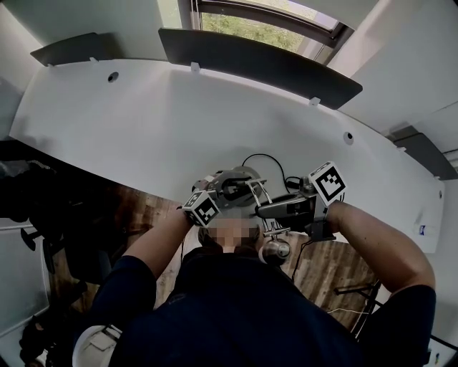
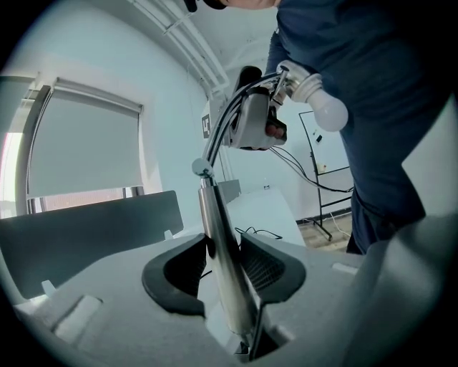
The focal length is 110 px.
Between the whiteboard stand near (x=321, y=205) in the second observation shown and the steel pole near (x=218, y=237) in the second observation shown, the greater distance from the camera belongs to the whiteboard stand.
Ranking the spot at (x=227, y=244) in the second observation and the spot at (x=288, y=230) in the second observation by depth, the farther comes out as the spot at (x=288, y=230) in the second observation.
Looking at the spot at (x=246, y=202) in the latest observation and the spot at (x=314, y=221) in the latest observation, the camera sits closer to the spot at (x=246, y=202) in the latest observation.
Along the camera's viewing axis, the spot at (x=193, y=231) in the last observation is 61.2 centimetres out.
